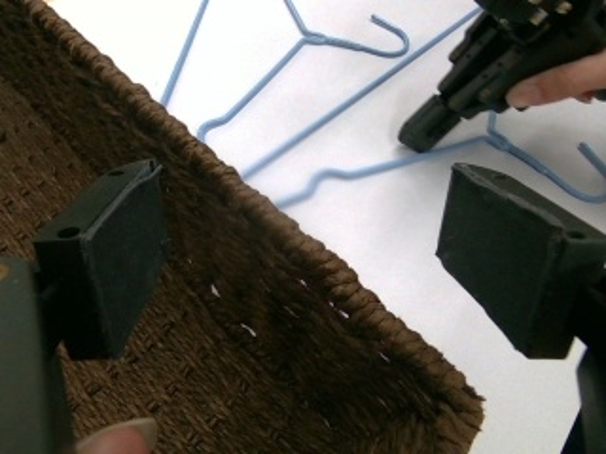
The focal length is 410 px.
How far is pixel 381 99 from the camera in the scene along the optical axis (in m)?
0.35

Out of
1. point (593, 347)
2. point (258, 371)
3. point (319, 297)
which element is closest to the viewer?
point (593, 347)

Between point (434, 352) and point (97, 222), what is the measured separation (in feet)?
0.28

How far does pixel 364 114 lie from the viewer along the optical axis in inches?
13.15

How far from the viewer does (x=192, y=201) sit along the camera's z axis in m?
0.16

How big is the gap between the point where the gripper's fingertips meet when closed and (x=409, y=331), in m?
0.04

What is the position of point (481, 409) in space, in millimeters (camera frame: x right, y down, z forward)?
(43, 44, 101)

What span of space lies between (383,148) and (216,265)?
0.18 meters

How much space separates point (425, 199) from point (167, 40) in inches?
10.02

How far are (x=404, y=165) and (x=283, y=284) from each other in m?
0.20

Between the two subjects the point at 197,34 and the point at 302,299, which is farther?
the point at 197,34

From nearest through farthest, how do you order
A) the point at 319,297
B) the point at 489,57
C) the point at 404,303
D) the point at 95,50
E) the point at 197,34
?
the point at 319,297 < the point at 95,50 < the point at 404,303 < the point at 489,57 < the point at 197,34

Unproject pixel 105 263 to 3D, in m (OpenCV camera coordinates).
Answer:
(-0.038, 0.007, 0.077)

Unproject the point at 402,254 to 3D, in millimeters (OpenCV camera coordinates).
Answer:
(63, 18, 268)

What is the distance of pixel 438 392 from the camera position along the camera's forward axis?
105mm

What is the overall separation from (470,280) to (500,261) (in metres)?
0.01

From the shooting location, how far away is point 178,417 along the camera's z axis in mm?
192

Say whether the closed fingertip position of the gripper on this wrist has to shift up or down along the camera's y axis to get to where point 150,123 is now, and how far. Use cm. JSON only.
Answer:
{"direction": "up", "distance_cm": 3.2}

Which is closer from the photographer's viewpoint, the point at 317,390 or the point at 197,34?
the point at 317,390

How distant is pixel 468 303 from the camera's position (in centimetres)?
25.6

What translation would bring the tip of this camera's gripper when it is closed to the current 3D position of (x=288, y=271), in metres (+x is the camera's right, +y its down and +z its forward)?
(-0.003, 0.019, 0.023)

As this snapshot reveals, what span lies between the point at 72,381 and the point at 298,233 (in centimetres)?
15.0

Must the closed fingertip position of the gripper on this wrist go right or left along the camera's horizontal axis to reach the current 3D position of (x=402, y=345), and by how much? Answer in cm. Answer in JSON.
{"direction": "right", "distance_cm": 2.7}

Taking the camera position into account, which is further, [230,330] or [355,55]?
[355,55]

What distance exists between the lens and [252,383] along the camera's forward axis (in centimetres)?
20.6

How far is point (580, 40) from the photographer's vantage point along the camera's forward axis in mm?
244

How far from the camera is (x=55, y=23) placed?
160 mm
